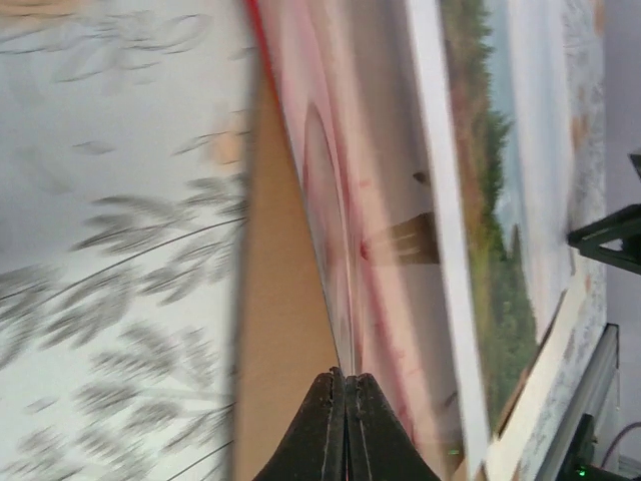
Input: What's the camera's distance to the point at (491, 21)?
Output: That's 284mm.
Input: Taking depth into account, what's the distance between the point at (491, 21) and the point at (375, 25)?
Output: I'd say 134mm.
Input: Tell me whether the point at (156, 326) is closer to the camera than the point at (375, 25). (Y/N)
Output: Y.
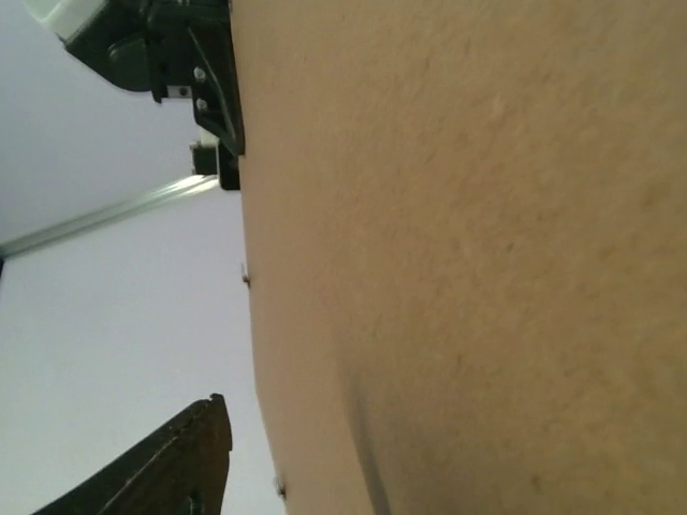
Input: What's the camera's distance to the point at (104, 446)?
Output: That's 683mm.
Input: Taking depth into account, what's the distance between the point at (133, 20) and the point at (104, 446)?
Output: I'd say 602mm.
Input: Tell me whether the point at (130, 308) is closer to the camera than the point at (133, 20). (Y/N)
Output: N.
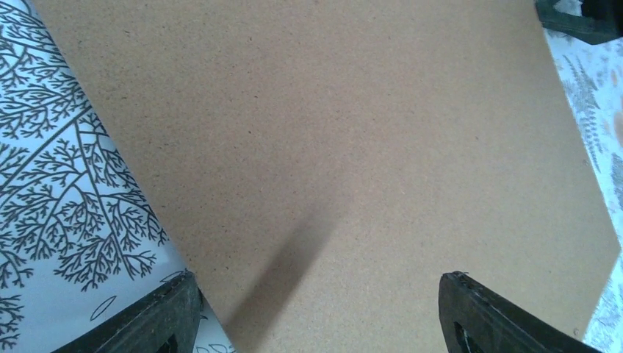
Input: What's the camera's distance to the point at (160, 149)?
Output: That's 99mm.
Input: Taking depth into account, what's the distance between the point at (226, 302) and the point at (475, 332)?
Output: I'd say 74mm.
Input: Tell me whether the point at (475, 332) is closer to the camera than the point at (219, 298). (Y/N)
Output: Y.
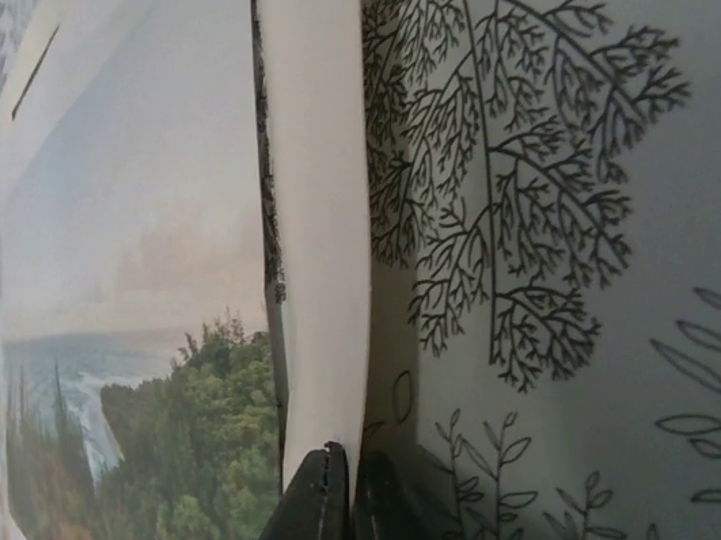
Input: What's the camera's distance to the point at (410, 277)?
Output: That's 93mm.
Input: Taking depth into account, what's the distance between the point at (45, 386) and the point at (379, 403)?
Output: I'd say 283mm.
Input: Tell me whether the point at (613, 238) is closer to the camera than the point at (45, 386). (Y/N)
Output: Y.
